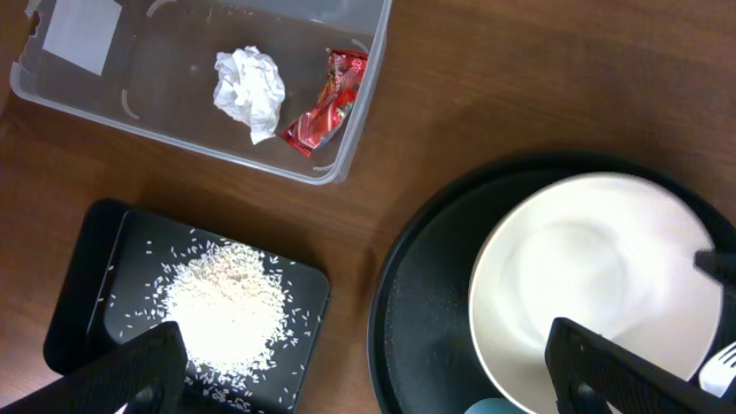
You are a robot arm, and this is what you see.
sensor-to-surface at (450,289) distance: 37.3 cm.
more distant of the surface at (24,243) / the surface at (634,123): The surface at (24,243).
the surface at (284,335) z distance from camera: 38.6 cm.
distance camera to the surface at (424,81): 39.1 cm.
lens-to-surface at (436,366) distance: 37.0 cm.
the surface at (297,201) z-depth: 39.8 cm.
